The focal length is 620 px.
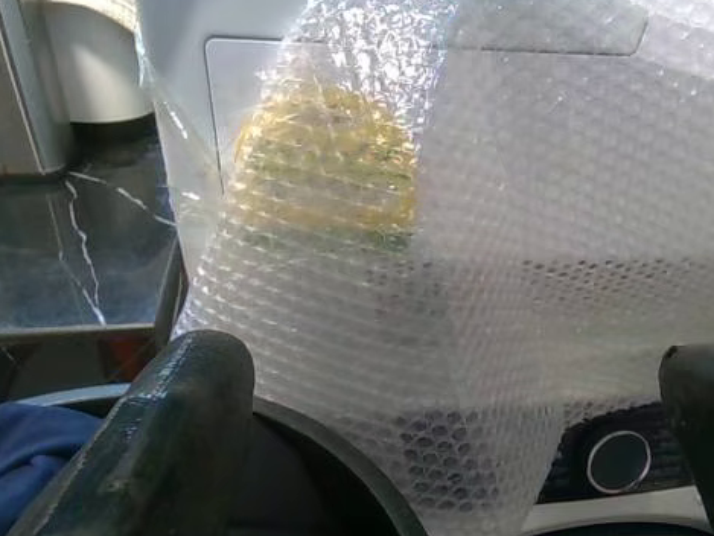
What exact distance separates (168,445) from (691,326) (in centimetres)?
34.5

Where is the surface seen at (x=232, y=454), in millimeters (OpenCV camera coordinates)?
(-17, 26, 86)

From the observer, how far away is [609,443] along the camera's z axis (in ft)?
1.308

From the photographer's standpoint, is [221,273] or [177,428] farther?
[221,273]

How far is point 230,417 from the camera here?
87mm

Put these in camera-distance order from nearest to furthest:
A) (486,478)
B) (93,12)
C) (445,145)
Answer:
(445,145) → (486,478) → (93,12)

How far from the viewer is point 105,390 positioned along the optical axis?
300mm

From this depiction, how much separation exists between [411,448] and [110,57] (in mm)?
608

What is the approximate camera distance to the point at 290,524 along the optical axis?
242 millimetres

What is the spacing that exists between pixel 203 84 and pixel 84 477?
0.226 m

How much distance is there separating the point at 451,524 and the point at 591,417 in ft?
0.410

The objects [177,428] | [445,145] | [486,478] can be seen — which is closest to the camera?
[177,428]

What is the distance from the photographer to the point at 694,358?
0.089m

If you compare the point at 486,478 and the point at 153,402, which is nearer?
the point at 153,402

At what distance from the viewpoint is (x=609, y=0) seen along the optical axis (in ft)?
0.819

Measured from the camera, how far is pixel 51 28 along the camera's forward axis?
0.693 meters

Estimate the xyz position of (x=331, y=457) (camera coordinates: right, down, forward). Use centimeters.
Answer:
(-1.1, 8.1, 26.2)

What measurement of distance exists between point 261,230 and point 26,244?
37.8 centimetres

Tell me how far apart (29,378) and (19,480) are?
0.238 m

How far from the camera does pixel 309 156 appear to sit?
10.34 inches

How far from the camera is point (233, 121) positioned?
26.6 cm

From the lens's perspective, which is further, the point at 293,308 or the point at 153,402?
the point at 293,308

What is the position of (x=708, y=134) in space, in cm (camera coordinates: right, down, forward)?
(16.1, -6.1, 27.1)
